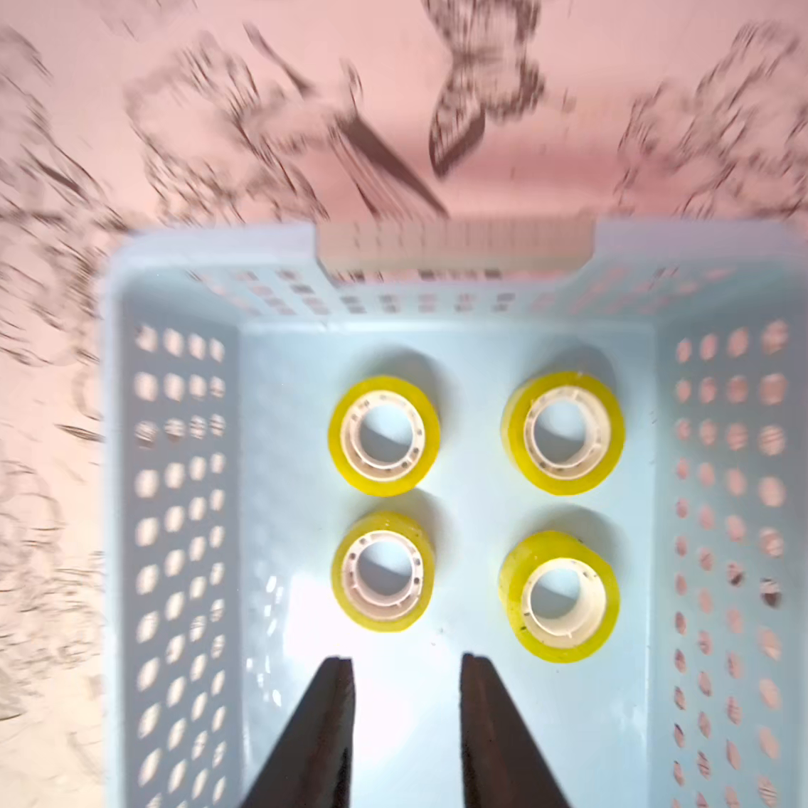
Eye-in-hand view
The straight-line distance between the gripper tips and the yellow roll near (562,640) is 136 mm.
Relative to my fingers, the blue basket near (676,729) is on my right.
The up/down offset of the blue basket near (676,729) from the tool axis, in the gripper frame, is 111 mm down.
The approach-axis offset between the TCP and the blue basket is 63 mm.
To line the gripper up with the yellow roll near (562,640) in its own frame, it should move 66 mm right and 85 mm down.
